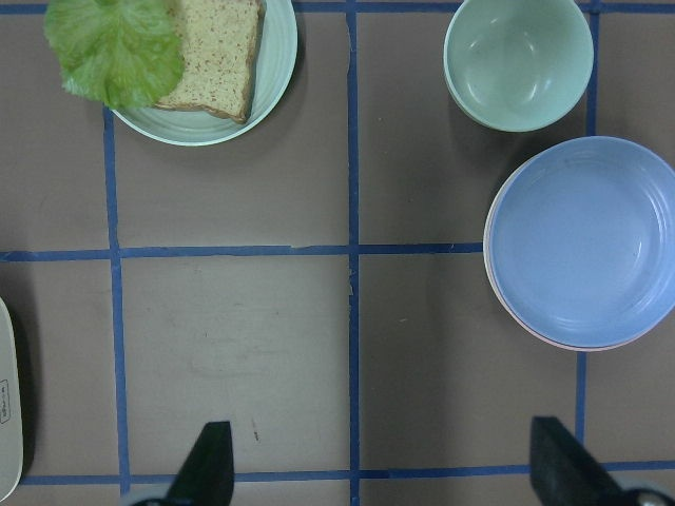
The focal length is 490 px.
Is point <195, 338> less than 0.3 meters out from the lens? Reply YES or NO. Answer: NO
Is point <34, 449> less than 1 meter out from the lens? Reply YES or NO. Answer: YES
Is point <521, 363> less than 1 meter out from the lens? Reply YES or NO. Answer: YES
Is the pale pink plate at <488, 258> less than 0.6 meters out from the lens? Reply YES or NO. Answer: YES
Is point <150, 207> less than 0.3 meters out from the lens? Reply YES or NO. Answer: NO
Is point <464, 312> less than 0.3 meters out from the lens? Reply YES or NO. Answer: NO
